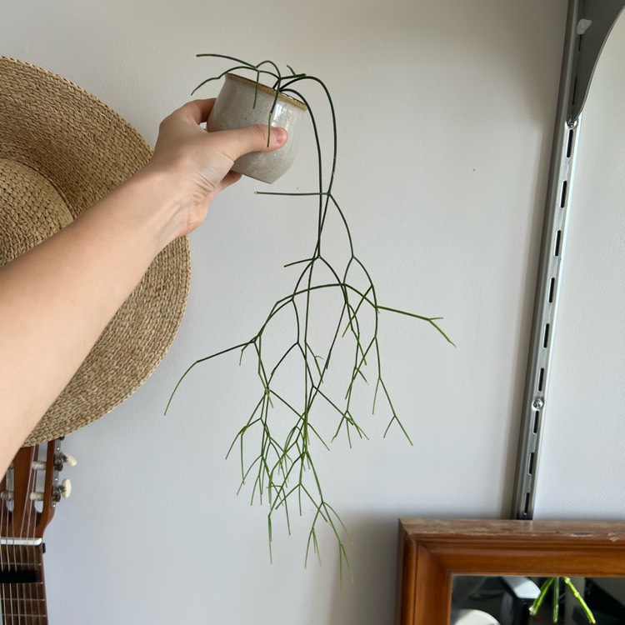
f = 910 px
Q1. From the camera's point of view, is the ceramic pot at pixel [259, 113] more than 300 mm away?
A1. yep

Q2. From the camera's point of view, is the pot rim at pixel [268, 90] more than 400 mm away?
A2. yep

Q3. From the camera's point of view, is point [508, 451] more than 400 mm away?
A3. yep

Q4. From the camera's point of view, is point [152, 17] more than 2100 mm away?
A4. nope

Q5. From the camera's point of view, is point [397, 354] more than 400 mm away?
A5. yep

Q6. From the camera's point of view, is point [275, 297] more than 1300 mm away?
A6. nope

